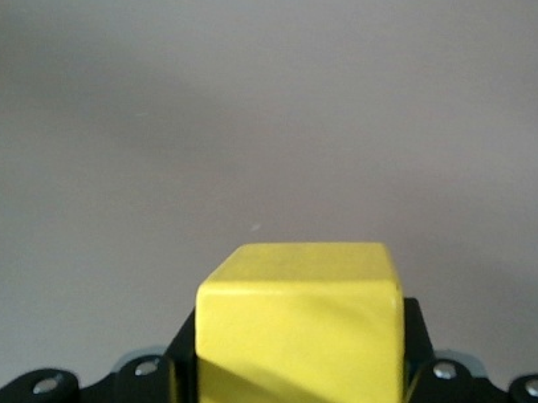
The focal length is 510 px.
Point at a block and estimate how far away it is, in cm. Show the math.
Position in the image: (300, 332)
Edge pixels: (196, 348), (403, 348)
Size in the image = 403 − 196 = 207 px
Physical size ≈ 5.2 cm
Distance = focal length × physical size / size in the image = 510 × 5.2 / 207 = 12.8 cm
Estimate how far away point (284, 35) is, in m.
0.40
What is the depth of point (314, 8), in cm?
39.0
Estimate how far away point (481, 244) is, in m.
0.40
